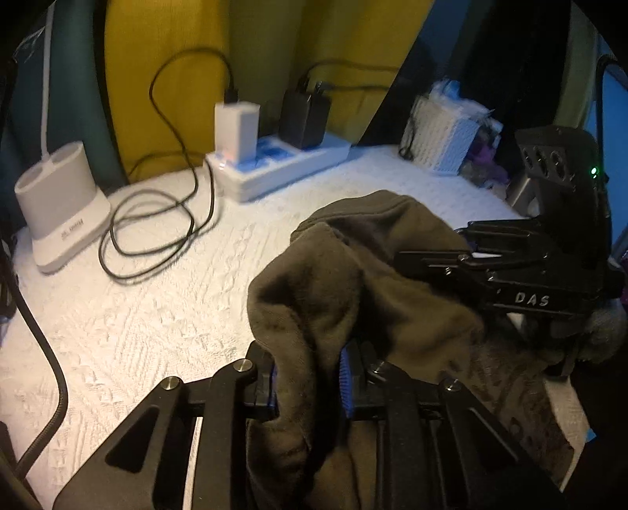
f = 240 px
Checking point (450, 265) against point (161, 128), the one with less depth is point (450, 265).
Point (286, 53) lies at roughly 201 millimeters from the camera.
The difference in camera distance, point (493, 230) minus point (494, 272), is 44 millimeters.
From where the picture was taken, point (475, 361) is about 127 millimeters away.
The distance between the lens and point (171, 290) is 145 millimeters.
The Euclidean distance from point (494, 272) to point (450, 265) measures 31 millimeters.
